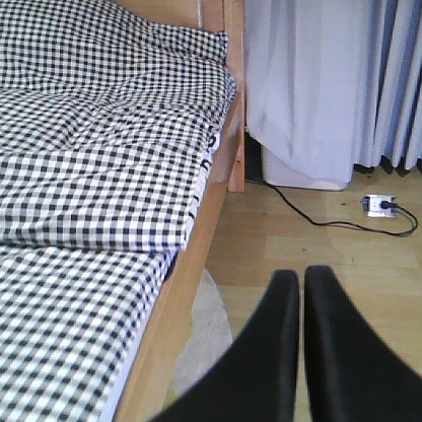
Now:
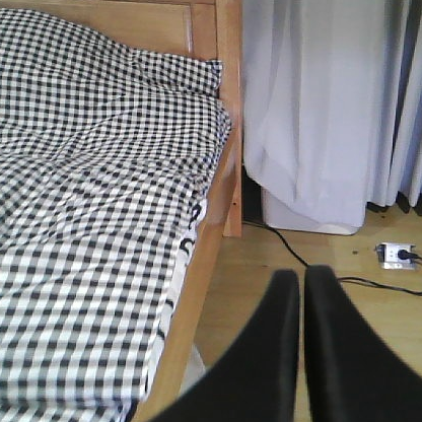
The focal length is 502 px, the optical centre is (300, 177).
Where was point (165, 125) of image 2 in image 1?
[182, 82]
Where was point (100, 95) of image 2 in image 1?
[128, 58]
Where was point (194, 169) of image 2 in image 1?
[208, 114]
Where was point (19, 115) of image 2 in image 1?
[63, 72]
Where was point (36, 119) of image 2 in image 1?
[76, 76]
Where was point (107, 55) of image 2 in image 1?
[131, 26]
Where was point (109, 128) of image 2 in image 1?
[136, 84]
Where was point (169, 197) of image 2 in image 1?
[192, 126]
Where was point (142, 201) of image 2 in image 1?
[172, 127]
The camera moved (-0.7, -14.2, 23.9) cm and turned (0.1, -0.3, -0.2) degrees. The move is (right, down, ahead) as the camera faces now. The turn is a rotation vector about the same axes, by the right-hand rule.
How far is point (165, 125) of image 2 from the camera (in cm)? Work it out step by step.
Same point in image 1: (182, 82)
Lens distortion: small
With the camera's turn undone = (182, 82) rotated by (-0.1, 0.3, 0.2) degrees = (185, 83)
Parallax in y = 83 - 125 = -42 px
Pixels from centre = 83 - 177 = -94 px
Depth = (focal length * move down - pixels from centre * move ahead) / parallax = (502 * (-14.2) - (-94) * 23.9) / (-42) = (-7128.4 - (-2246.6)) / (-42) = -4881.8 / (-42) = 116.2 cm
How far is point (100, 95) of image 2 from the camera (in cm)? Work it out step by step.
Same point in image 1: (128, 58)
Lens distortion: small
With the camera's turn undone = (128, 58) rotated by (-0.1, 0.3, 0.2) degrees = (131, 59)
Parallax in y = 59 - 95 = -36 px
Pixels from centre = 59 - 177 = -118 px
Depth = (focal length * move down - pixels from centre * move ahead) / parallax = (502 * (-14.2) - (-118) * 23.9) / (-36) = (-7128.4 - (-2820.2)) / (-36) = -4308.2 / (-36) = 119.7 cm
